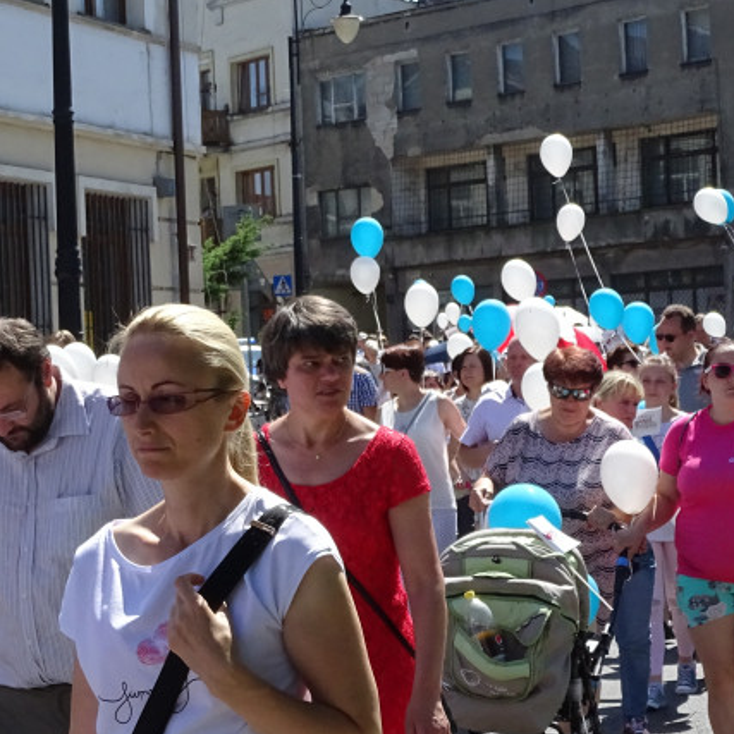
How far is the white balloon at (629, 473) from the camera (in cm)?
811.7
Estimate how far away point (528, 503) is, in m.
7.734
